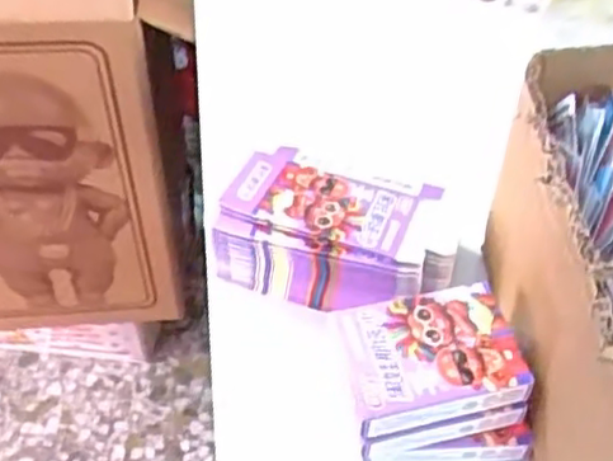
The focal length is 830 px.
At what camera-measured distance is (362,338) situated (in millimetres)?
430

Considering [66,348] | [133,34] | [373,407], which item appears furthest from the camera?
[66,348]

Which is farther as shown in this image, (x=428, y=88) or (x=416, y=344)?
(x=428, y=88)

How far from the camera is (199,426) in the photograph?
1175 mm

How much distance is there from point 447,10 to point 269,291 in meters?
0.36

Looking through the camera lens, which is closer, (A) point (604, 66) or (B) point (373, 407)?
(B) point (373, 407)

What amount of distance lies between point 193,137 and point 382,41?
0.51m

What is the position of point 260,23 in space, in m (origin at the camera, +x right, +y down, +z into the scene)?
(-0.047, -0.215, 0.867)

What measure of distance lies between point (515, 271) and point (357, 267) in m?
0.09

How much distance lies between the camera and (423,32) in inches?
30.78

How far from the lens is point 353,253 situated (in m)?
0.48

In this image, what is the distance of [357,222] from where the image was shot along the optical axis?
1.647ft

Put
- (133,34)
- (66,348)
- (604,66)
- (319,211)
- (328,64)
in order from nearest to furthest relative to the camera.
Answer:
(604,66)
(319,211)
(133,34)
(328,64)
(66,348)

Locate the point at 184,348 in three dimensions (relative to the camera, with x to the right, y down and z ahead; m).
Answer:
(-0.178, 0.173, 1.228)

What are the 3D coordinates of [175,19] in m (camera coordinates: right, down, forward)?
(-0.118, -0.191, 0.760)

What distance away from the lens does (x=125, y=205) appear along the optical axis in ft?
3.08

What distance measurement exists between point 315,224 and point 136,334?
76.9 centimetres

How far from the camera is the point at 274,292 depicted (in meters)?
0.53

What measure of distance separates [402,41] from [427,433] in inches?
18.59

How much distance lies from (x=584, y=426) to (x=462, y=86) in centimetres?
50.1

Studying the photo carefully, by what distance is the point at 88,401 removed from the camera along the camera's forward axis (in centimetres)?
120.1

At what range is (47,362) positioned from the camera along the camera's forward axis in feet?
4.09

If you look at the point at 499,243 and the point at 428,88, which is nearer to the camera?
the point at 499,243
